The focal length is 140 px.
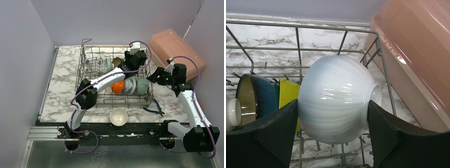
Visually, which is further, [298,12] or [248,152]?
[298,12]

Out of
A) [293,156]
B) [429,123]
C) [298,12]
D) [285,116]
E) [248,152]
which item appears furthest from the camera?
[298,12]

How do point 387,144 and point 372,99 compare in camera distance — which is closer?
point 387,144

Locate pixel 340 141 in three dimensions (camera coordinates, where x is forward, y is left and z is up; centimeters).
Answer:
(15.0, -0.1, -6.2)

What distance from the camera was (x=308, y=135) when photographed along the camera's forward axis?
0.508 feet

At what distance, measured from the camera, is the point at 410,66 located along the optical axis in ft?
1.015

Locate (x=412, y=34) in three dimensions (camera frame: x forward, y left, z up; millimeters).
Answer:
(279, -150, 105)

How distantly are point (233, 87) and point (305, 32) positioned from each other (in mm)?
251

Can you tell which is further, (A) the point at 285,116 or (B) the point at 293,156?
(B) the point at 293,156

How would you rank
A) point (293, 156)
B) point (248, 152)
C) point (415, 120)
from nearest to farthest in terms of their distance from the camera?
point (248, 152), point (293, 156), point (415, 120)

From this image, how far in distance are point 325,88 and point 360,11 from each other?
42.2 cm

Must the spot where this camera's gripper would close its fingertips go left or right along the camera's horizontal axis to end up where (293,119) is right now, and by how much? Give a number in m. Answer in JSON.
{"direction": "left", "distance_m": 0.035}

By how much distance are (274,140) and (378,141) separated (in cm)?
7.4

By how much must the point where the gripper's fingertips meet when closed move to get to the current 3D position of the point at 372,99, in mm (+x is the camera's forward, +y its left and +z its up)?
(6, -45, 3)

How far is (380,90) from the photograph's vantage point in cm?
16.7

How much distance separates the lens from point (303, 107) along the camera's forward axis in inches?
5.51

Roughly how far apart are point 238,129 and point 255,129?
1.0 cm

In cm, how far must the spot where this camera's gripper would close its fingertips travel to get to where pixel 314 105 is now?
2.3

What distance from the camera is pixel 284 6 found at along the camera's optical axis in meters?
0.409

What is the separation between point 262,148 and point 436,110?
329 mm

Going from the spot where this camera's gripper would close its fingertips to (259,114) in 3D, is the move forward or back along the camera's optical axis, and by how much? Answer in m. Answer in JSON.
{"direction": "forward", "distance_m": 0.037}

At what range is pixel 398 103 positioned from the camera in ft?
1.322

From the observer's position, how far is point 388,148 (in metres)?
0.082

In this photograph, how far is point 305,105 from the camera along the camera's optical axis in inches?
5.44

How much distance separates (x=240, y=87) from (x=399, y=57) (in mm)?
337

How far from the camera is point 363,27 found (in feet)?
1.589

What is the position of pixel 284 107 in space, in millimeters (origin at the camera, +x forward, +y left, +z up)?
(118, 48, -19)
